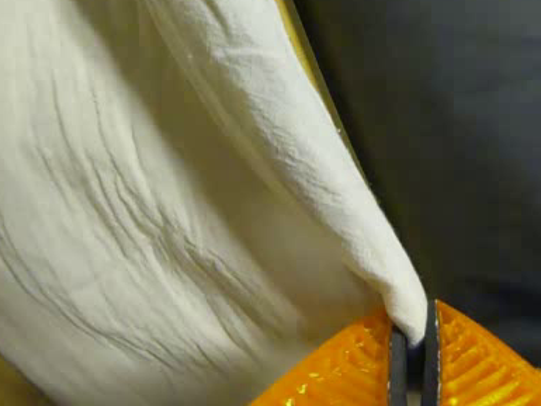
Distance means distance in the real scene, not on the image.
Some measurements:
Any idea how far the spot at column 396, row 86 is from the spot at column 485, row 148?
=> 12.9cm
Compare the spot at column 408, row 326 with the spot at column 419, row 106: which one is closer to the camera?
=> the spot at column 408, row 326
Tell me how far into the scene the spot at column 529, row 200 sits, measured from the camera.
=> 46.6cm
